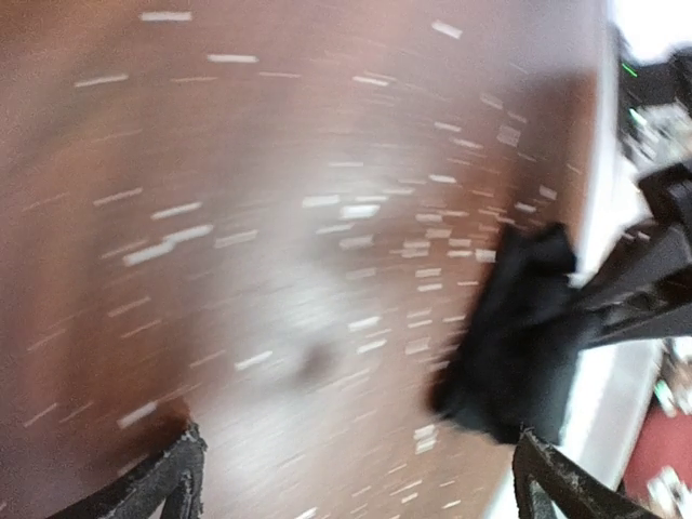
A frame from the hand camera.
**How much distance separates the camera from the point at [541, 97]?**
Roughly 19.0 centimetres.

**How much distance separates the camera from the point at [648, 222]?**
Roughly 15.3 centimetres.

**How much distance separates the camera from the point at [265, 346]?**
Roughly 11.0 centimetres.

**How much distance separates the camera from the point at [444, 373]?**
Roughly 15.7 centimetres.

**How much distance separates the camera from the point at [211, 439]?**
Roughly 10.2 centimetres.

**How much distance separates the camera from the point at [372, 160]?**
Roughly 12.6 centimetres.

